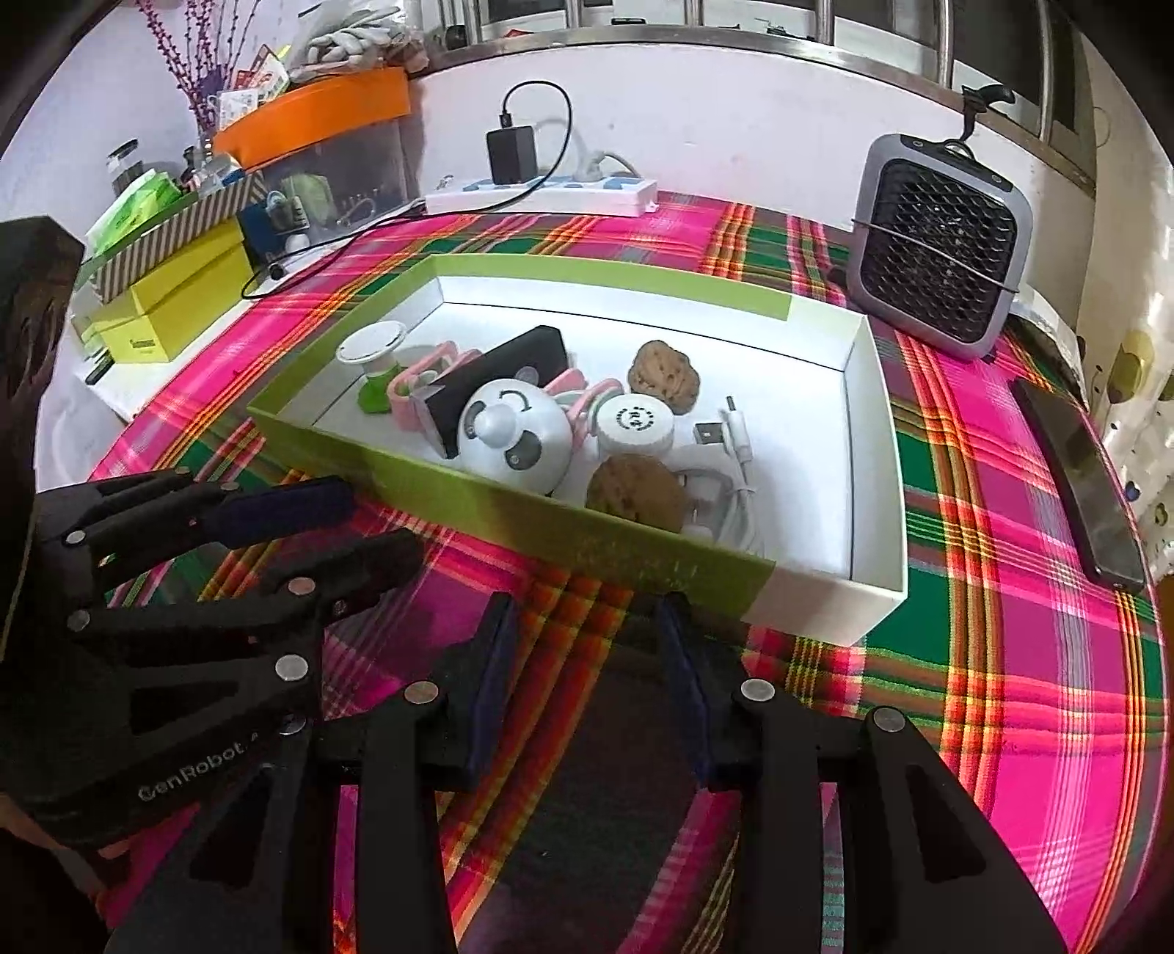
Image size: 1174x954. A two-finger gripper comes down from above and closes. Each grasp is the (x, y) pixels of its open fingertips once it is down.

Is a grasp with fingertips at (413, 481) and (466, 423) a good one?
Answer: No

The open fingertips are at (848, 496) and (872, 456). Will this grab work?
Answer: No

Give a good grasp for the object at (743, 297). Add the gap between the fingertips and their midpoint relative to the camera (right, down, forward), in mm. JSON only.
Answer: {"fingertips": [[406, 570], [514, 480]], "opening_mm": 48, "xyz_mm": [-40, 10, 143]}

